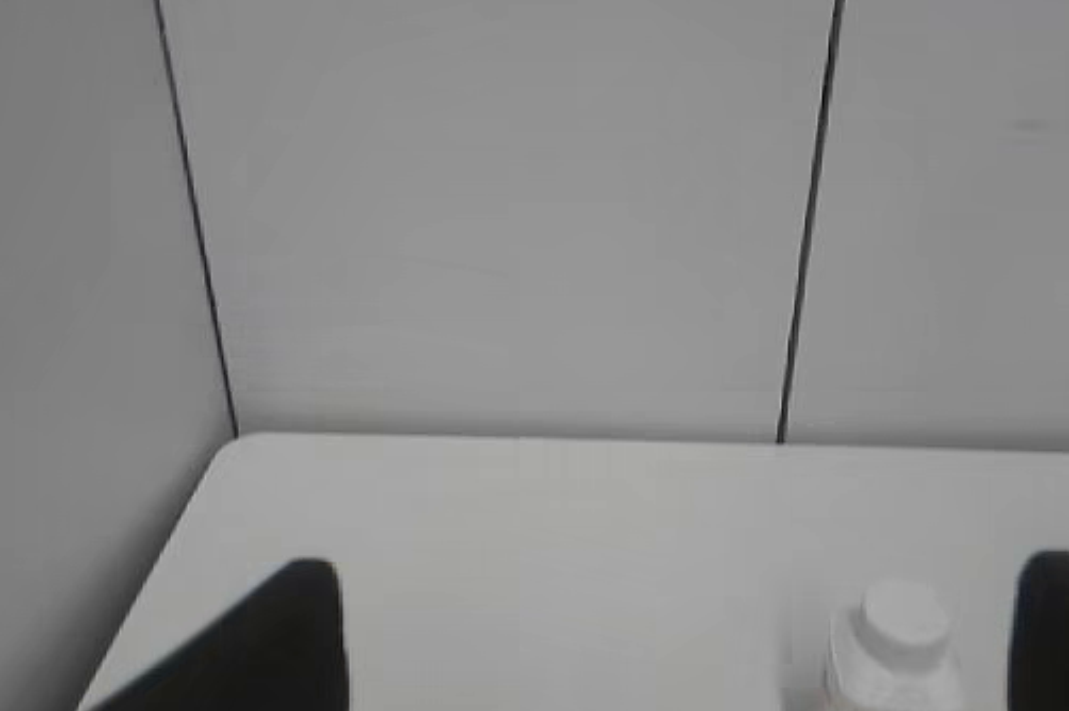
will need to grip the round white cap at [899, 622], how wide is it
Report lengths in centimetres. 4.0 cm
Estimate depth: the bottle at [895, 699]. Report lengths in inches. 17.8 in
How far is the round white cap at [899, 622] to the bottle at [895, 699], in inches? 1.3 in
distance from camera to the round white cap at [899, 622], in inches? 18.0 in
